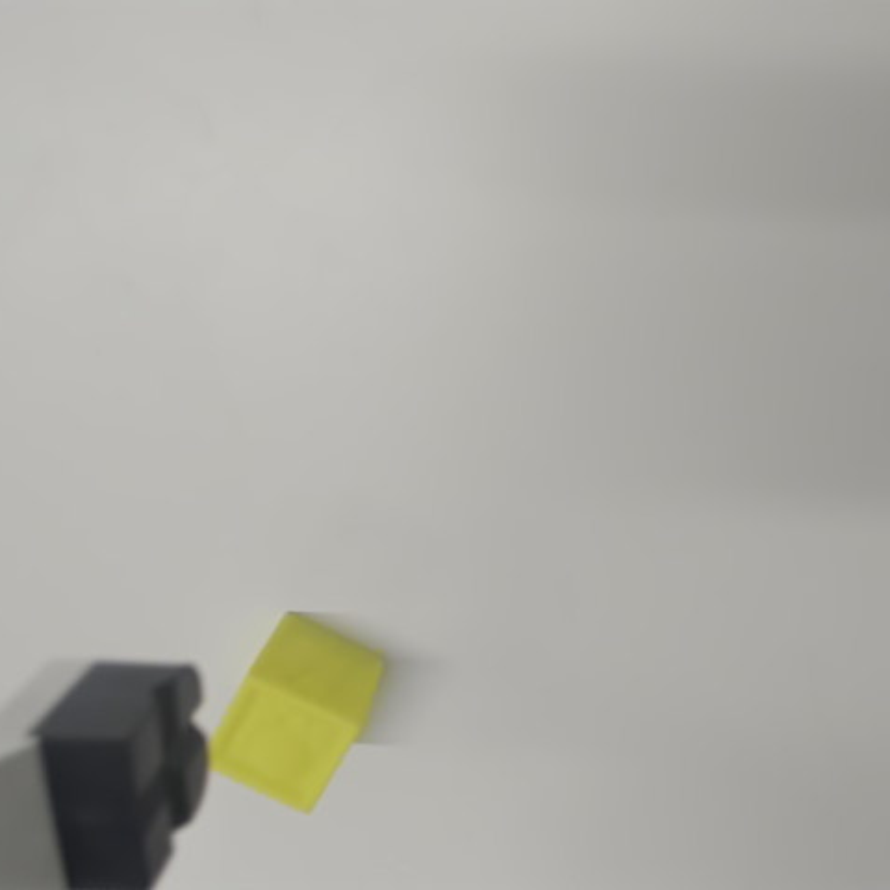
Q1. how far away is the yellow cube from the camera in this shot
A1. 415 millimetres.

Q2. I need the width of the yellow cube.
A2. 57 millimetres.

Q3. What's the distance to the white desk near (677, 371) from the camera position?
A3. 415 millimetres.

